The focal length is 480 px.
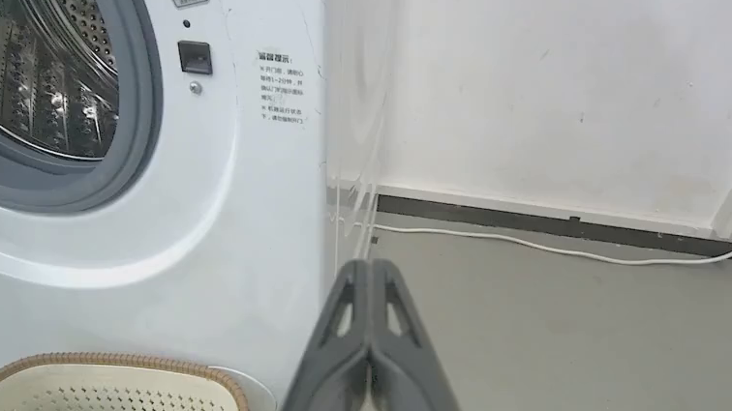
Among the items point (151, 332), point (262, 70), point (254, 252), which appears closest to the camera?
point (262, 70)

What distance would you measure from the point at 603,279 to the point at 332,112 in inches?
29.05

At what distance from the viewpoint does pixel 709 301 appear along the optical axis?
84.5cm

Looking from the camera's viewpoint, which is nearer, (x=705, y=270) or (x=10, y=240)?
(x=10, y=240)

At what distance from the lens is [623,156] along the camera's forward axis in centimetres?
86.1

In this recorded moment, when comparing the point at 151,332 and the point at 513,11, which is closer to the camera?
the point at 151,332

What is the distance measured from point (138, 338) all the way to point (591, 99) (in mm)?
774

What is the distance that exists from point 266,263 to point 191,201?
0.09m

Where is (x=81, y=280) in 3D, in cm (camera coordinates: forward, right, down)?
(47.6, -29.5, 7.8)

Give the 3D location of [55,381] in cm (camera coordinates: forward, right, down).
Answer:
(50.7, -35.1, 19.8)

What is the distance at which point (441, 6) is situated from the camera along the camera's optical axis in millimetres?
776

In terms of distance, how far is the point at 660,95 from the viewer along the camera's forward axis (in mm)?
799

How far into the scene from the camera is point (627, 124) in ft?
2.73

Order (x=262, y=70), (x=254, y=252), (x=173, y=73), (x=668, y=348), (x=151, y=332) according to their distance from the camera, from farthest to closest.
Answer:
(x=668, y=348) → (x=151, y=332) → (x=254, y=252) → (x=173, y=73) → (x=262, y=70)

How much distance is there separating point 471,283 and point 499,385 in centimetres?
20.9

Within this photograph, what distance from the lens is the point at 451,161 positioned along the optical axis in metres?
0.91

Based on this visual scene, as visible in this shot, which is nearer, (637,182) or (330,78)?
(330,78)

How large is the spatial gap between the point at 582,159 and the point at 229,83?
0.72m

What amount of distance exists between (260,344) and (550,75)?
63.9 centimetres

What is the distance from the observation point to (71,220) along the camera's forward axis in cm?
45.2

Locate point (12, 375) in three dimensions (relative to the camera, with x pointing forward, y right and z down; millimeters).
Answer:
(481, -382, 183)

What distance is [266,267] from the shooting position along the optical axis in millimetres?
413

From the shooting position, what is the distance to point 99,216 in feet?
1.46
